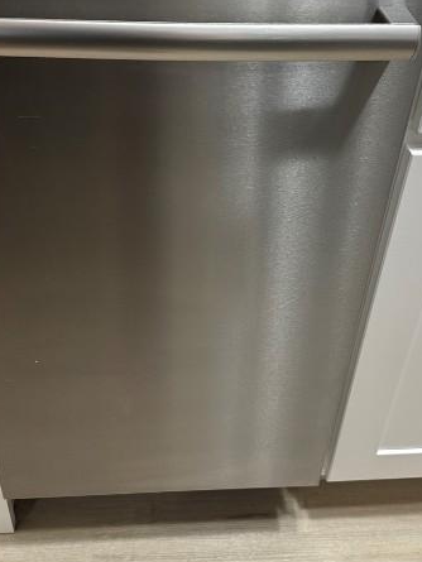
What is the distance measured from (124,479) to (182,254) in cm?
40

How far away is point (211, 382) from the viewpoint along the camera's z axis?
85cm

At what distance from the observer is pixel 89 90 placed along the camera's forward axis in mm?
603

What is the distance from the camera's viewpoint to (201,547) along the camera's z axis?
109 cm

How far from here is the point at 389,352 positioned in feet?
2.83

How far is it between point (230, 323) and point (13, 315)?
238mm

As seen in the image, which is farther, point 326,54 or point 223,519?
point 223,519

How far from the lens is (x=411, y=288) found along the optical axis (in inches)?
31.4

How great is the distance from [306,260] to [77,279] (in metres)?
0.24

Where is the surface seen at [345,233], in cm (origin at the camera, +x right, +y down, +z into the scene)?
(14, -5, 73)

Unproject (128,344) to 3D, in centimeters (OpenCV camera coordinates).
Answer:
(-9, 7, 80)

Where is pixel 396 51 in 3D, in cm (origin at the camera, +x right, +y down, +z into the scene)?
(15, -19, 58)

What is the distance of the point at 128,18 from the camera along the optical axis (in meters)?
0.58

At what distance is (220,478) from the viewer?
983mm

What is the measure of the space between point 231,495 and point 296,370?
1.29 feet

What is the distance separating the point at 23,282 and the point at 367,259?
1.20ft

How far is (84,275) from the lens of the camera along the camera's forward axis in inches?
28.6

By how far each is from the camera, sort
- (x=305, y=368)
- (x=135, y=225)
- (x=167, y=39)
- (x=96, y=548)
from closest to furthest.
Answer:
(x=167, y=39)
(x=135, y=225)
(x=305, y=368)
(x=96, y=548)

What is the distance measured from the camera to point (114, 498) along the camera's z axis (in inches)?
44.7

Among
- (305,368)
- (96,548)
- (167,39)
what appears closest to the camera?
(167,39)

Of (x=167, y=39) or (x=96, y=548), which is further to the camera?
(x=96, y=548)

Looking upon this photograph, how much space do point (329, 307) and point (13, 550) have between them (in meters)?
0.63

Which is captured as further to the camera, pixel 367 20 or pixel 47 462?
pixel 47 462
